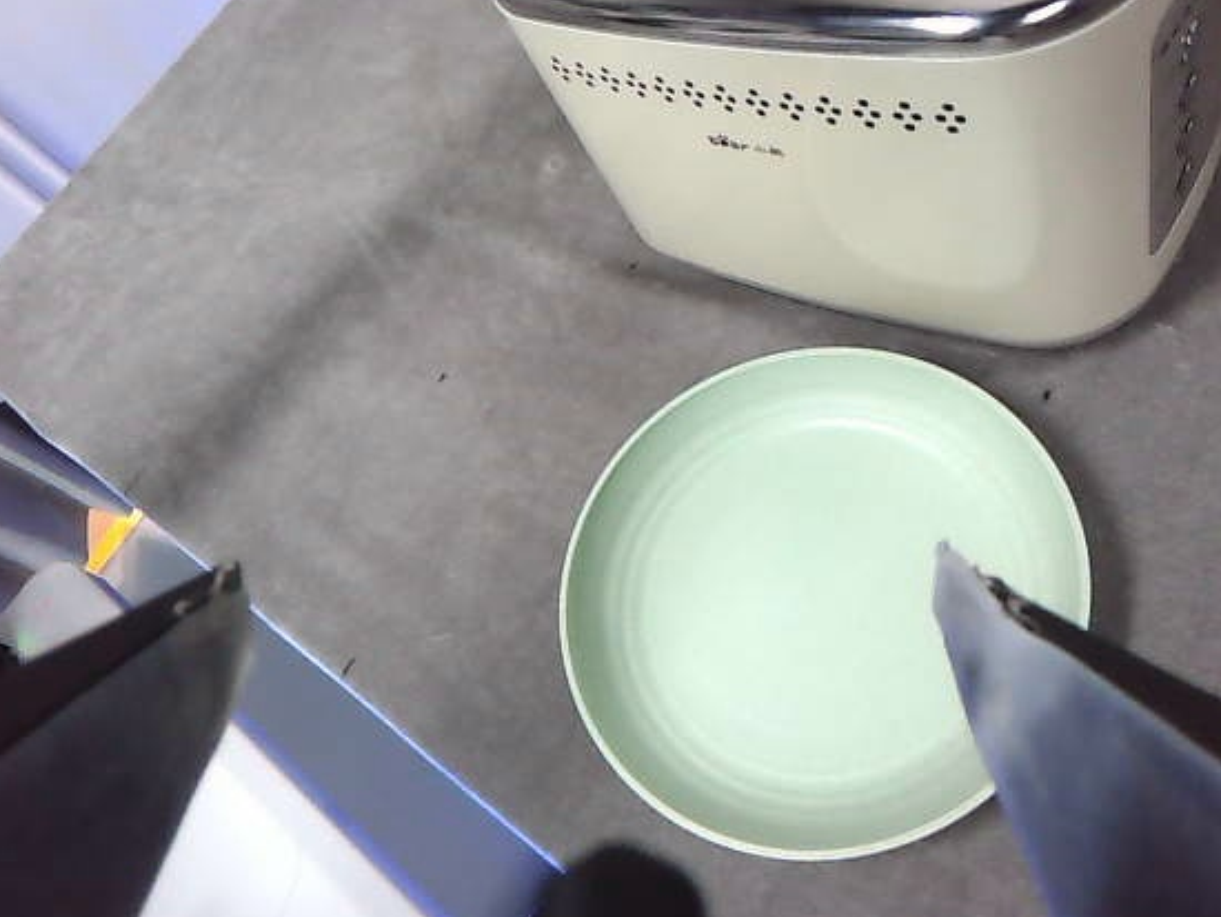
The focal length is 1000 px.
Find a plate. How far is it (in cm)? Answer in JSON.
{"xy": [829, 602], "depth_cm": 39.1}
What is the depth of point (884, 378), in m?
0.426
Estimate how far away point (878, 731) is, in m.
0.362
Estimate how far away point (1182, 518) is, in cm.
35.6
